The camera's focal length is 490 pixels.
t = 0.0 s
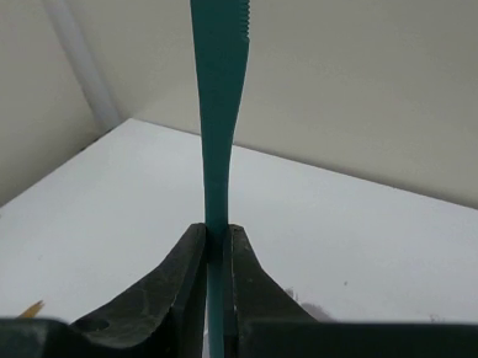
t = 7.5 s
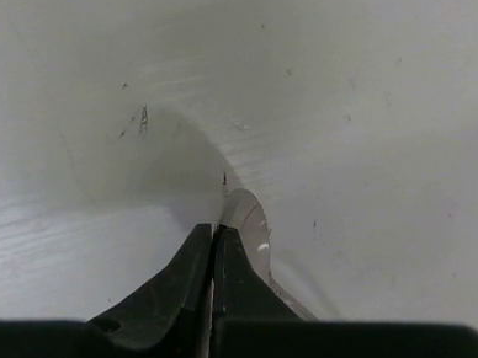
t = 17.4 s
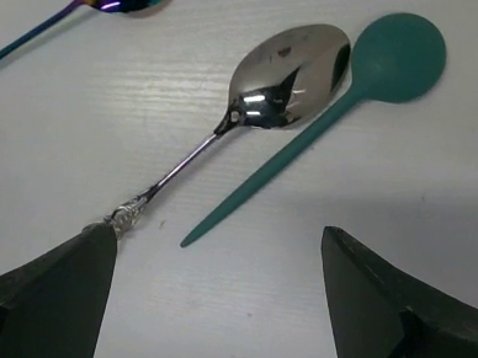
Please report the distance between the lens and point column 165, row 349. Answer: 0.299 metres.
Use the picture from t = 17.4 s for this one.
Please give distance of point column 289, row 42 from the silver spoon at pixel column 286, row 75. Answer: 0.017 metres.
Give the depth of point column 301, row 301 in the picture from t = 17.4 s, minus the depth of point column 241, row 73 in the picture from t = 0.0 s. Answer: 0.144 metres.
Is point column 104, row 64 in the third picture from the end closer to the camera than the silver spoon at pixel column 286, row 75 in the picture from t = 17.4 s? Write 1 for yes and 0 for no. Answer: 0
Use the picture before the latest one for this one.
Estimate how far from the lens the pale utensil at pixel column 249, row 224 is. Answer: 0.174 metres.
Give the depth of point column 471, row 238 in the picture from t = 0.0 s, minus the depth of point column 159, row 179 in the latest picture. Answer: 0.178 metres.
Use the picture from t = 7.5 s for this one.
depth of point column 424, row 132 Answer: 0.186 metres.
